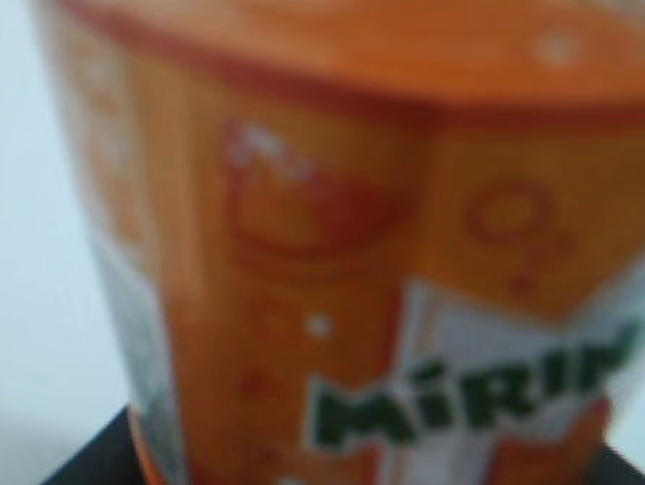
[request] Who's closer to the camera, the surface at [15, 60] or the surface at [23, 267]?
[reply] The surface at [23, 267]
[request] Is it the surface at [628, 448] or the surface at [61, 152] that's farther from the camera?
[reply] The surface at [61, 152]
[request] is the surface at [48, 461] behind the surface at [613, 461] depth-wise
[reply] Yes
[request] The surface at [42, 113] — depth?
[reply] Roughly 259 mm
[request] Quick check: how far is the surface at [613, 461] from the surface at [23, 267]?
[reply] Roughly 170 mm
